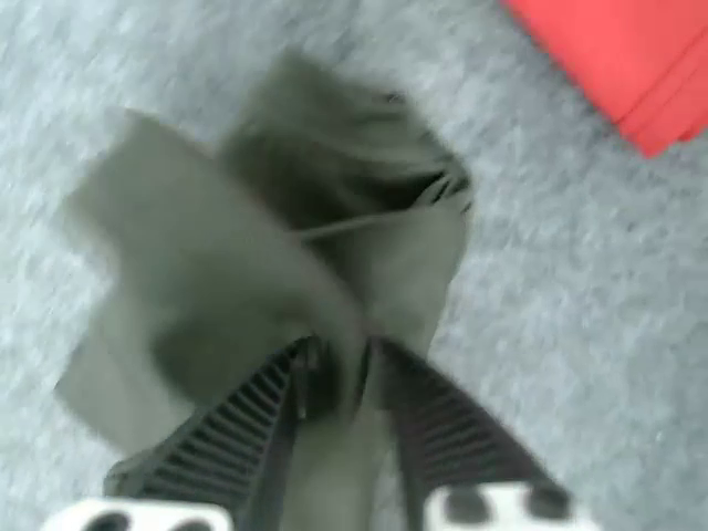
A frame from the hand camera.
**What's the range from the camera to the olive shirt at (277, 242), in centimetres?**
14.2 cm

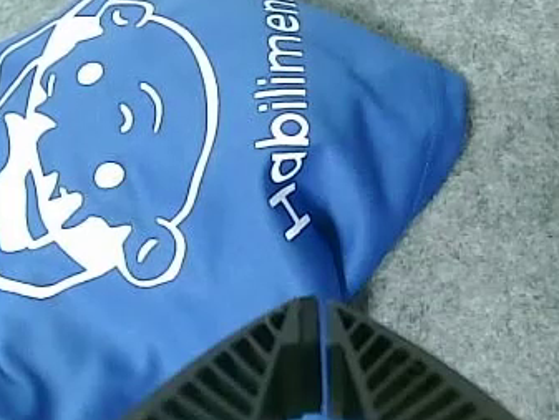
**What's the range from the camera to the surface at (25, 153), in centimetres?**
31.9 cm

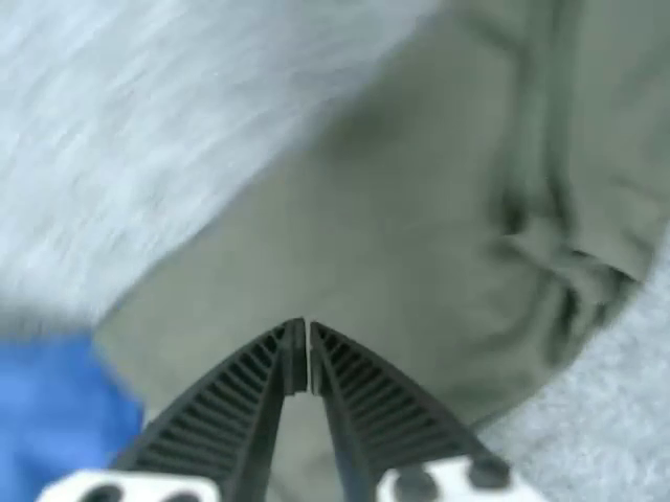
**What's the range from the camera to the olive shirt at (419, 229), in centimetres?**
21.6 cm

